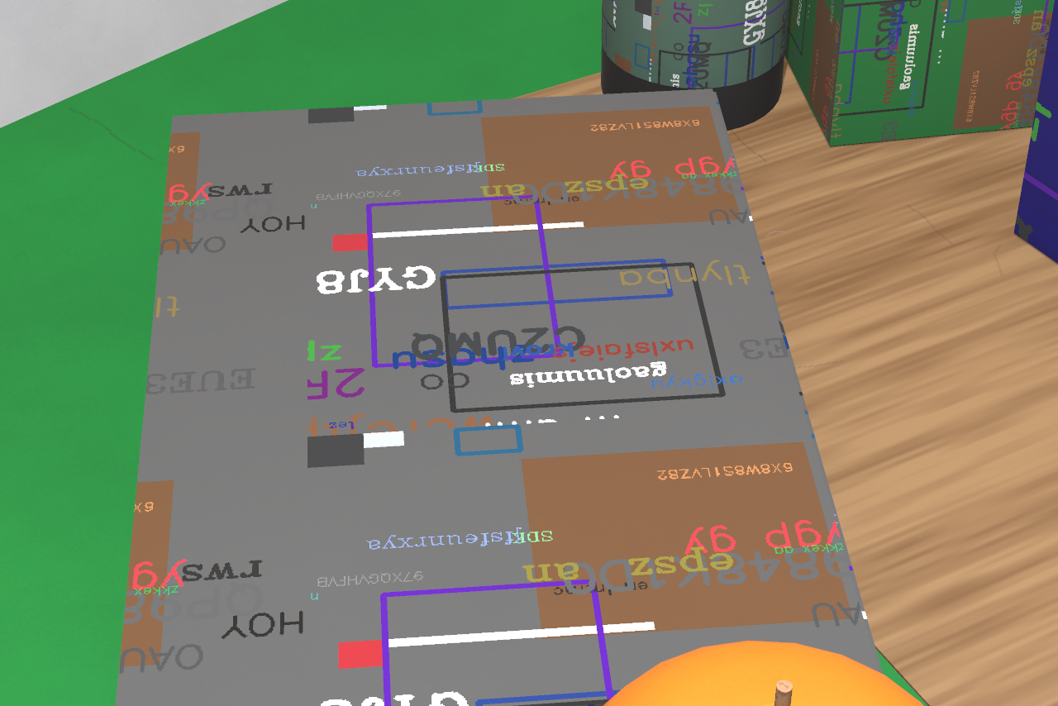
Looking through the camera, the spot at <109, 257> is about 53.4cm away.
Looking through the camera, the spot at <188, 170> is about 52.6cm away.
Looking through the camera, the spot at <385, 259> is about 49.6cm away.
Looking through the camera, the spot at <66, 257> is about 53.4cm away.
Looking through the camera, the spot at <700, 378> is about 46.0cm away.
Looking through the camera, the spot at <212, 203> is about 51.4cm away.
